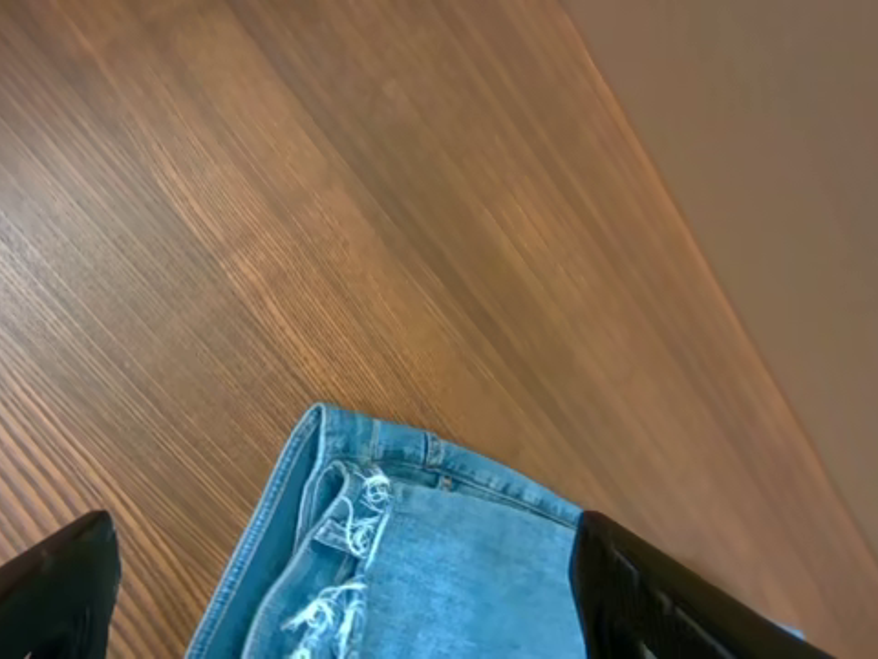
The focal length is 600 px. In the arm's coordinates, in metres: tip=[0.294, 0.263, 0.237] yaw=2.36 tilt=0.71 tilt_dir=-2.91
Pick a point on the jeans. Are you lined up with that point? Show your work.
Jeans: pixel (399, 561)
Spot straight below the gripper: (154, 445)
Error right in the image ≈ 0.136 m
Error up in the image ≈ -0.066 m
Image right, in the arm's axes = (cos(yaw), sin(yaw)) = (cos(2.36), sin(2.36)) = (-0.710, 0.704)
Image up, in the arm's axes = (-sin(yaw), cos(yaw)) = (-0.704, -0.710)
Move = error right * image right + error up * image up = 0.136 * (-0.710, 0.704) + (-0.066) * (-0.704, -0.710) = (-0.050, 0.143) m
Target = tip + move = (0.294, 0.263) + (-0.050, 0.143) = (0.244, 0.406) m
Length of the move = sqrt((-0.050)^2 + 0.143^2) = 0.151 m
Lined up (within 0.02 m)? 0.151 >= 0.02, so no
